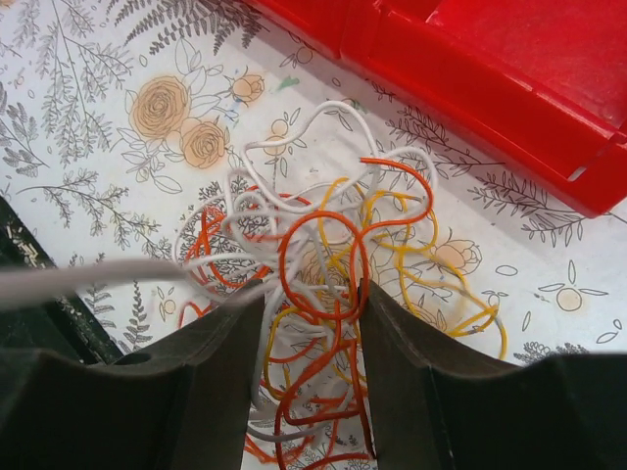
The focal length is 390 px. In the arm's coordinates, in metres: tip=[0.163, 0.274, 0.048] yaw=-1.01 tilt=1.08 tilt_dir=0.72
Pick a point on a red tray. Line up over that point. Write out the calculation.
Red tray: pixel (525, 77)
Spot straight below the gripper: (330, 292)
Offset right in the picture ≈ 0.080 m
Offset up in the picture ≈ 0.069 m
Picture right, in the arm's axes = (cos(yaw), sin(yaw)) = (cos(-1.01), sin(-1.01)) = (0.532, -0.847)
Picture up, in the arm's axes = (-sin(yaw), cos(yaw)) = (0.847, 0.532)
Move = offset right · picture right + offset up · picture up = 0.080 · (0.532, -0.847) + 0.069 · (0.847, 0.532) = (0.101, -0.031) m
Target = tip + move = (0.163, 0.274) + (0.101, -0.031) = (0.264, 0.243) m
Length of the move = √(0.101² + (-0.031)²) = 0.106 m
Lined up before moving (within 0.02 m)? 0.106 ≥ 0.02, so no
